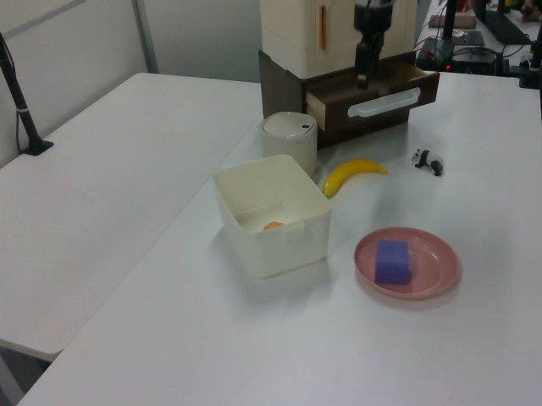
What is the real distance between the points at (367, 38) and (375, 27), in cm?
2.6
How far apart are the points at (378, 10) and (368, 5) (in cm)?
3.0
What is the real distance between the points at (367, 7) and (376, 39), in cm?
8.4
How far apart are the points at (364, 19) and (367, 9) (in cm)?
2.3
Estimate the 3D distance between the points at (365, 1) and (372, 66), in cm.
19.3
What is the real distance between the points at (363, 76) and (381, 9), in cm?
13.2
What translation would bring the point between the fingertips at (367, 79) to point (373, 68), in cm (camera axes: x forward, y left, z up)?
2.6, -1.8, 3.1
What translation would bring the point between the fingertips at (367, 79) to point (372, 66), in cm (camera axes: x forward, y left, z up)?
2.5, -1.4, 3.4
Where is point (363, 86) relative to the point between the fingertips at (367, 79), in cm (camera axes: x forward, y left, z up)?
-4.7, 1.8, -2.7
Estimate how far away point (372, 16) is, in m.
0.999
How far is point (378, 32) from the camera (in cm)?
101.9
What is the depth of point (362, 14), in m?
1.005
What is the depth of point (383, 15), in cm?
99.9
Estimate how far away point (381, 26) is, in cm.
101.3
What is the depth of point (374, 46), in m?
1.048
